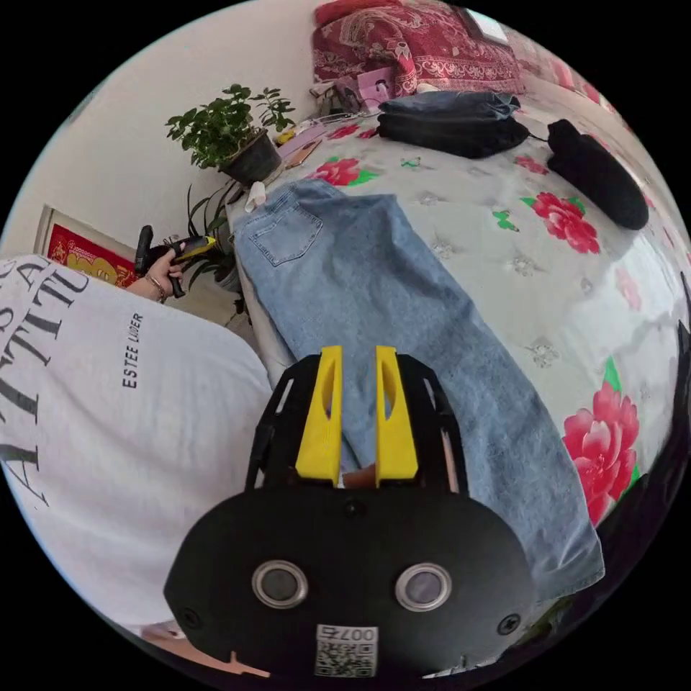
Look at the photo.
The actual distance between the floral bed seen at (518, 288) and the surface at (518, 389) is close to 160 millimetres.
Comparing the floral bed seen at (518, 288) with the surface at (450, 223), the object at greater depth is the surface at (450, 223).
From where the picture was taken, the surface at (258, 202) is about 635 millimetres away.
